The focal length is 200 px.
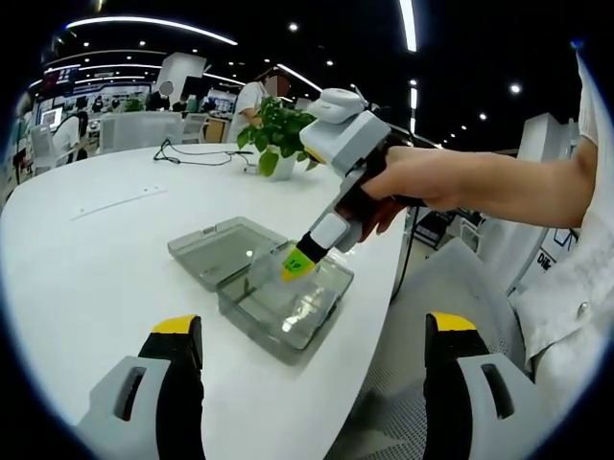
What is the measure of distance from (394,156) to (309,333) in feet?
0.718

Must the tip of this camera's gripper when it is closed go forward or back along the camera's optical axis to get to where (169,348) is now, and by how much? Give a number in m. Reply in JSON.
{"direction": "back", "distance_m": 0.059}

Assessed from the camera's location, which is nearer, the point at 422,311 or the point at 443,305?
the point at 443,305

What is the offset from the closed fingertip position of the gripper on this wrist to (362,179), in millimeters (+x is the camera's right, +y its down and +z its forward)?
(37, -98, 42)

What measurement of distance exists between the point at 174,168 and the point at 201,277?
1.857 feet

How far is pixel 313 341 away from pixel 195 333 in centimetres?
17.8

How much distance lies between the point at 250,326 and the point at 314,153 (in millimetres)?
183

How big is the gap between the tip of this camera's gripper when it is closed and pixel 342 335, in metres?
0.154

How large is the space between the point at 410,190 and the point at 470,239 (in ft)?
8.622

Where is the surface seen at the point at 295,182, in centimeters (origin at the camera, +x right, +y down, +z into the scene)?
(-6.5, -18.1, 77.7)

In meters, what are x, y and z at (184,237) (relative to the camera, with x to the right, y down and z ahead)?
(-0.191, 0.013, 0.261)

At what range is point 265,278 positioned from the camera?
0.942 feet

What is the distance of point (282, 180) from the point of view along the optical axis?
75.5cm

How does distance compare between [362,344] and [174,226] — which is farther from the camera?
[174,226]

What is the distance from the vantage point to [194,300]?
21.2 centimetres

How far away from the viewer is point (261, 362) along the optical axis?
17.6 cm

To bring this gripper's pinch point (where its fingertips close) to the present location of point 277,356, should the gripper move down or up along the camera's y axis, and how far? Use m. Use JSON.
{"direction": "down", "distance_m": 0.082}

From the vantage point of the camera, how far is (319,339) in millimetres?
226

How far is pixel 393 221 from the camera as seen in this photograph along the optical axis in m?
0.739

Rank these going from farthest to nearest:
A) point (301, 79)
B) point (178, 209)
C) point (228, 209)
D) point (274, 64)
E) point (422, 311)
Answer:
point (301, 79), point (274, 64), point (228, 209), point (178, 209), point (422, 311)

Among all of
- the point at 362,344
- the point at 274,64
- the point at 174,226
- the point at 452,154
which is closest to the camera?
the point at 452,154

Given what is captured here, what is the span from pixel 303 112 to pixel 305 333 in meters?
0.705

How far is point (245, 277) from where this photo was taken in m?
0.243

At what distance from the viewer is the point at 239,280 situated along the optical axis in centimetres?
23.3

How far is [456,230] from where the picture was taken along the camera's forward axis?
82.46 inches

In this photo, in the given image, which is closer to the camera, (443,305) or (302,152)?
(443,305)

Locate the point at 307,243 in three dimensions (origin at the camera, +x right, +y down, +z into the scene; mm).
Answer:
(-4, 13, 180)
